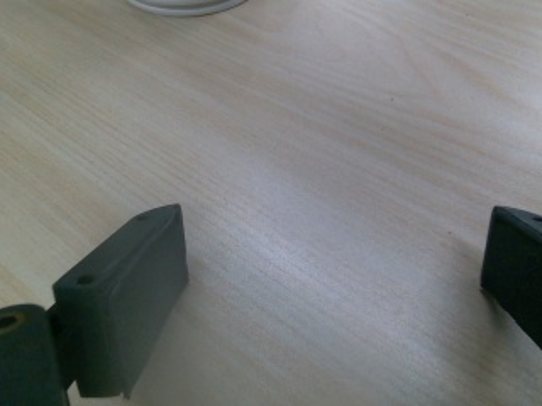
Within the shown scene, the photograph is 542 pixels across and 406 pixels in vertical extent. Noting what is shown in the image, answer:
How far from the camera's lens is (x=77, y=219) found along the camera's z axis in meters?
0.117

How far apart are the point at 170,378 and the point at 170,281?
0.028 m

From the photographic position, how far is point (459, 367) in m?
0.088

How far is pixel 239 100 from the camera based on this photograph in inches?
5.33

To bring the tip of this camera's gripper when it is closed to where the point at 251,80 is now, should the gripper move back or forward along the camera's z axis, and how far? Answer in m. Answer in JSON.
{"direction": "forward", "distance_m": 0.028}

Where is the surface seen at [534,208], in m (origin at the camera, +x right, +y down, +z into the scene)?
(0.081, 0.002, 0.106)

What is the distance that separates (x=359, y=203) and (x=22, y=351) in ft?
0.286

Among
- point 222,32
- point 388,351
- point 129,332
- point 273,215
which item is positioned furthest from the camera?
point 222,32

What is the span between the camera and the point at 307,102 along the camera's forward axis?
13.2 cm

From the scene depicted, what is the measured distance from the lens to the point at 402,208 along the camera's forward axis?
0.109 m

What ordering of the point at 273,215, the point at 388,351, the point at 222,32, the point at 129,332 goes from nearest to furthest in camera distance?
the point at 129,332, the point at 388,351, the point at 273,215, the point at 222,32

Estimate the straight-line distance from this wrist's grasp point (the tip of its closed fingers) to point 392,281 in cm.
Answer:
2.3

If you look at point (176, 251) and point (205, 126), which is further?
point (205, 126)

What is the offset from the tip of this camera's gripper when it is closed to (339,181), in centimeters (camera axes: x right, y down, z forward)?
(0.3, -1.5, 0.5)

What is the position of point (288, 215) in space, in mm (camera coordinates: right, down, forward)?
(6, 4, 111)

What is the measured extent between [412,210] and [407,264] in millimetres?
18

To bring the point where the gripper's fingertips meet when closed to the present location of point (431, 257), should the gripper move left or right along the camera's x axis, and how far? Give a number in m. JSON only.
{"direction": "right", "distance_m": 0.027}

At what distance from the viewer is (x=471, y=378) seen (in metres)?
0.086

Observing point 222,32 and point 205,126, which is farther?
point 222,32

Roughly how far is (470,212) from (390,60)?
69 mm

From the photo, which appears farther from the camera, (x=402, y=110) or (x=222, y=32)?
(x=222, y=32)

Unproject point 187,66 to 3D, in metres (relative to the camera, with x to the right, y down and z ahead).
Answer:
(-0.032, -0.053, 0.145)

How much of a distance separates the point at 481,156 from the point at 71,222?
132 mm

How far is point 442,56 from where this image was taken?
0.139 m

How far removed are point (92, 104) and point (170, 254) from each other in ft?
0.282

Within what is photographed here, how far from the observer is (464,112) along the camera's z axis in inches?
4.93

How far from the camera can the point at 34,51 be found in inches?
6.10
